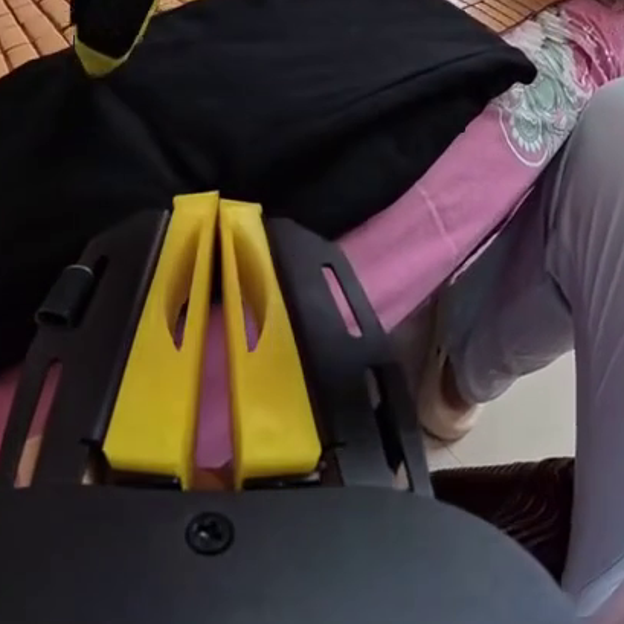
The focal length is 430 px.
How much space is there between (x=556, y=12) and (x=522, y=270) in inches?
13.02

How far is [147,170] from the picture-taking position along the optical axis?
19.6cm

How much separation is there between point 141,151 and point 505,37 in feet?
1.303

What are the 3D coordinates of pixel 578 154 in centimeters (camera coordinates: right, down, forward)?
(28.1, -14.0, 38.3)

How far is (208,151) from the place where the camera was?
0.208 m

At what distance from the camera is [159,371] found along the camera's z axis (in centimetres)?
7.5

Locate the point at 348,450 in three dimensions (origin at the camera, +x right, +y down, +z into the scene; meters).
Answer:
(0.006, 0.023, 0.072)

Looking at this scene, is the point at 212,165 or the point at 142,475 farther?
the point at 212,165

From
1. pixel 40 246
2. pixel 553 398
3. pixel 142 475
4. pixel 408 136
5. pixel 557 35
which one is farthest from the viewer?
pixel 553 398

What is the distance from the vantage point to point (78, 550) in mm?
48

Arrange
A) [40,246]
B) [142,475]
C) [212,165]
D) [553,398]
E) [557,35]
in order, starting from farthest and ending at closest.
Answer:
[553,398]
[557,35]
[212,165]
[40,246]
[142,475]

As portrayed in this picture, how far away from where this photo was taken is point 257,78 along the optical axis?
233 millimetres

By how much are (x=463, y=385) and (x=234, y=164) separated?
0.672 meters

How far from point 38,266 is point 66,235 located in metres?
0.020

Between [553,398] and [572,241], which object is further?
[553,398]

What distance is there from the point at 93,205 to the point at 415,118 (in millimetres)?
204

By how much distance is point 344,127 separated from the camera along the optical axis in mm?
227

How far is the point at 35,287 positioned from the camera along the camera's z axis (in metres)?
0.164

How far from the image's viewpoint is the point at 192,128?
0.210m

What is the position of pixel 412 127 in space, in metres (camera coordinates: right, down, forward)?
(0.068, -0.114, 0.257)

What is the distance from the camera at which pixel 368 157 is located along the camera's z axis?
0.777ft

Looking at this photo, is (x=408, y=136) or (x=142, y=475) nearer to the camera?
(x=142, y=475)

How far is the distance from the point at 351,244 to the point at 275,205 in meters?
0.054
